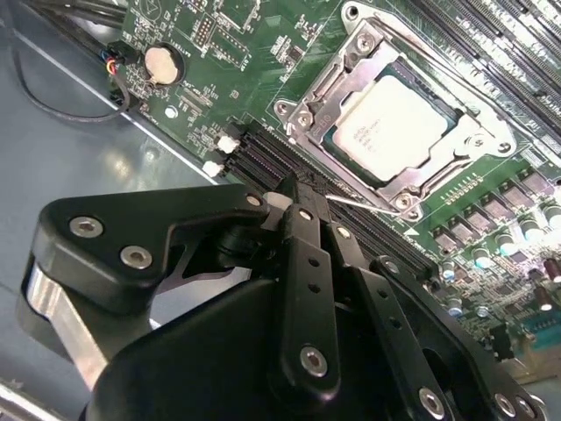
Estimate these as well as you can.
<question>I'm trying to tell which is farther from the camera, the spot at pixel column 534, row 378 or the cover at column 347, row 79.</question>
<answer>The spot at pixel column 534, row 378 is further away.</answer>
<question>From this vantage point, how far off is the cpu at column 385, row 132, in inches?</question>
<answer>The depth is 6.6 inches.</answer>
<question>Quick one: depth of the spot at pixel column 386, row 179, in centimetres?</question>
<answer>The spot at pixel column 386, row 179 sits about 18.2 centimetres away.</answer>
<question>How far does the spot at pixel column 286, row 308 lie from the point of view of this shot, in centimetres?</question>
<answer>Roughly 7.2 centimetres.</answer>
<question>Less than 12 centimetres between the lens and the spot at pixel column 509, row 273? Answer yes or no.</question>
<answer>no</answer>
